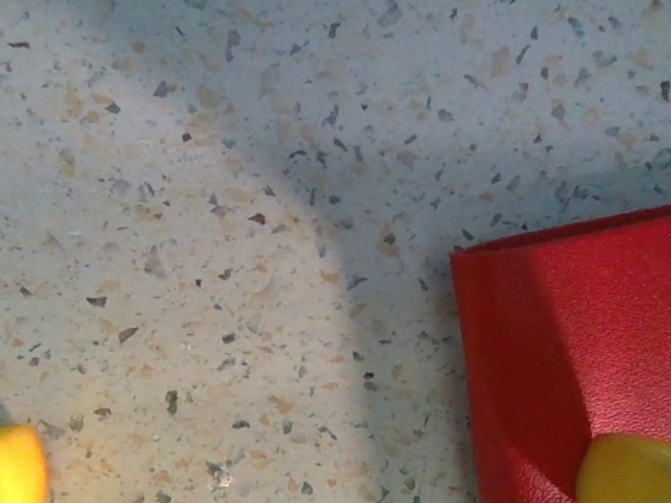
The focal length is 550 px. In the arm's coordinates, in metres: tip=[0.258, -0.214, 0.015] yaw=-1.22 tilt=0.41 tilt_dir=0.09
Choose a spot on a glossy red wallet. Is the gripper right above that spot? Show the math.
Glossy red wallet: at (609, 325)
Spot straight below the gripper: (310, 444)
Gap right in the picture ~ 0.046 m
Gap up in the picture ~ 0.024 m
Picture right, in the arm's axes = (cos(yaw), sin(yaw)) = (cos(-1.22), sin(-1.22)) = (0.344, -0.939)
Picture up, in the arm's axes = (-sin(yaw), cos(yaw)) = (0.939, 0.344)
Move = gap right * picture right + gap up * picture up = 0.046 * (0.344, -0.939) + 0.024 * (0.939, 0.344) = (0.038, -0.035) m
New position = tip + move = (0.258, -0.214) + (0.038, -0.035) = (0.296, -0.249) m
Length of the move = sqrt(0.038**2 + (-0.035)**2) = 0.052 m
Lined up (within 0.02 m)? 0.052 >= 0.02, so no
